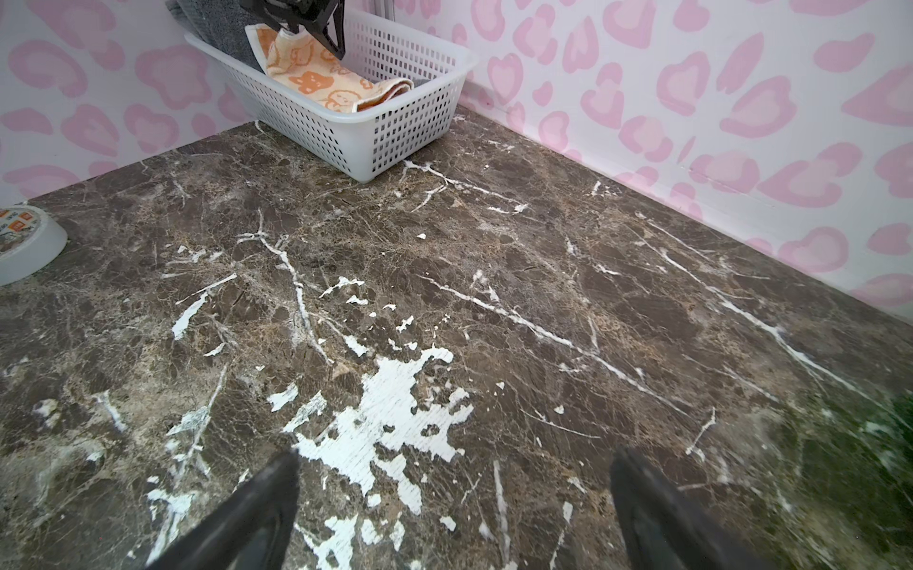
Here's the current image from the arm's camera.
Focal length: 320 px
Where is the white basket at 363,141 vertically relative to where my hand is pointing, in the wrist camera image?
Answer:
Up 6.0 cm
Relative to my gripper, is the white basket at 363,141 on the left or the right?
Answer:
Left
What's the approach-axis offset to the white basket at 363,141 from the fingertips?
Answer:
33.7 cm
